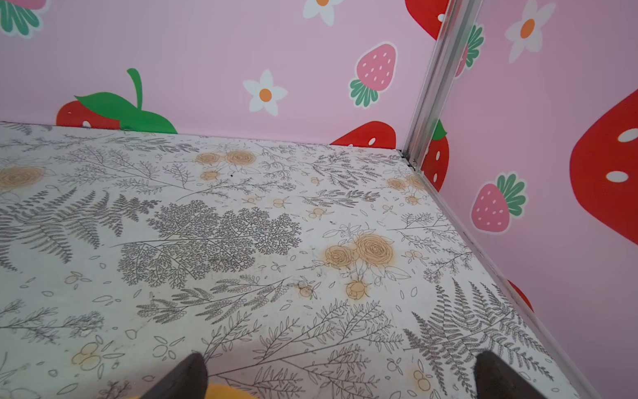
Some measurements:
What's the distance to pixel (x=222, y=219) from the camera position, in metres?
0.292 metres
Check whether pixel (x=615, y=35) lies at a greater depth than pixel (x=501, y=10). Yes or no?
No
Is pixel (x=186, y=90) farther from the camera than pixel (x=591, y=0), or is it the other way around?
Pixel (x=186, y=90)
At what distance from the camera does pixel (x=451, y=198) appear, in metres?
0.432 metres
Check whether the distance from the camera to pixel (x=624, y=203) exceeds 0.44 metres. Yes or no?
No
